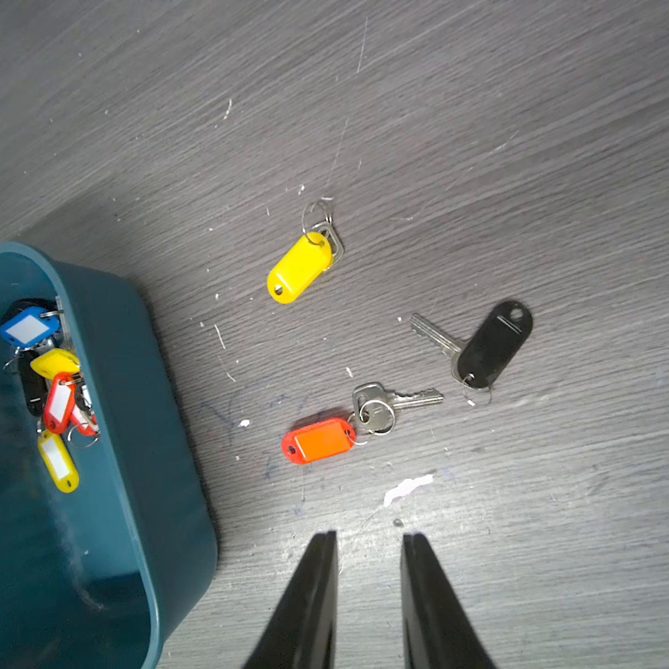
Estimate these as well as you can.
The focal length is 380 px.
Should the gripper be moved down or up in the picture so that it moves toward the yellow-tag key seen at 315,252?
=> up
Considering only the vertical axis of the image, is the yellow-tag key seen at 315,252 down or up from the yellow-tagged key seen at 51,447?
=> up
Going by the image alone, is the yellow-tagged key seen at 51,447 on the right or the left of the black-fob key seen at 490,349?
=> left
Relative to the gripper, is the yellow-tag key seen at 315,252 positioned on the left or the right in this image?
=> left
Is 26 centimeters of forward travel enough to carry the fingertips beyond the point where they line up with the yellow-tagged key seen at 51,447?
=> yes
